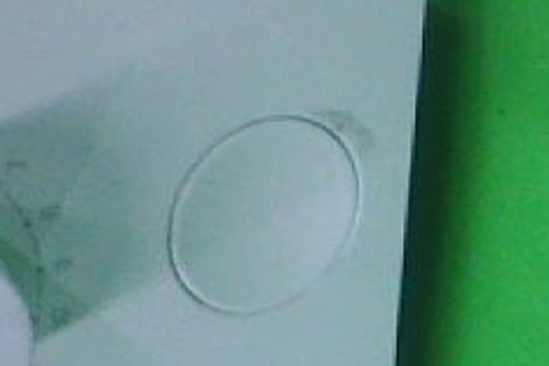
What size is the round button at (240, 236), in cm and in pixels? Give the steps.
Real span ≈ 3.4 cm
Endpoints: (188, 289), (337, 139)
Span in the image = √((337 - 188)² + (289 - 139)²) = 211 px
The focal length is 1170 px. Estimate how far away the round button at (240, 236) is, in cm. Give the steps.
Depth = focal length · real span / span in the image = 1170 · 3.4 / 211 = 18.9 cm
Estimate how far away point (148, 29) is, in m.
0.164
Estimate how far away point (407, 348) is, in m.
0.241
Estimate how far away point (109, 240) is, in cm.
17.7
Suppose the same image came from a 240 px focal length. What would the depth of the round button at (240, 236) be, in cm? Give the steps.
Depth = focal length · real span / span in the image = 240 · 3.4 / 211 = 3.9 cm
